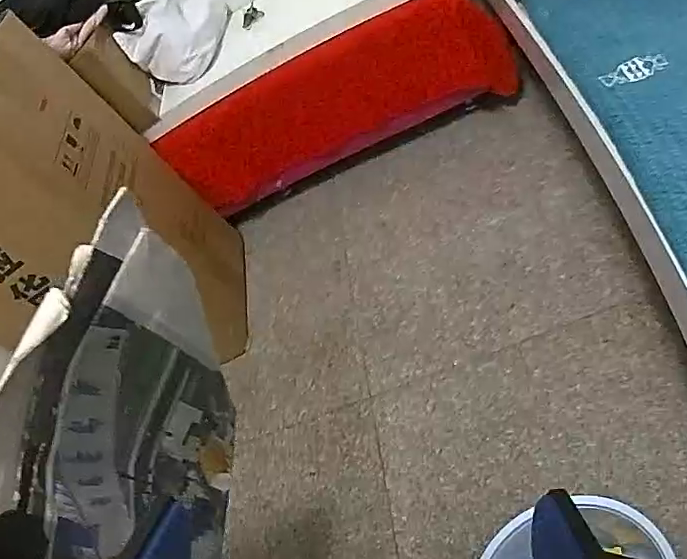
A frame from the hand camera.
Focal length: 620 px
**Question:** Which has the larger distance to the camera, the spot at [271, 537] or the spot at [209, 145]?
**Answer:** the spot at [209, 145]

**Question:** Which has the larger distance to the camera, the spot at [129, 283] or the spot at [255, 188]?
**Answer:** the spot at [255, 188]

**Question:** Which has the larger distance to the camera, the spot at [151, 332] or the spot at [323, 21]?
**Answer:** the spot at [323, 21]

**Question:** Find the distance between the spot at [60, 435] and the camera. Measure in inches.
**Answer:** approx. 6.5 inches

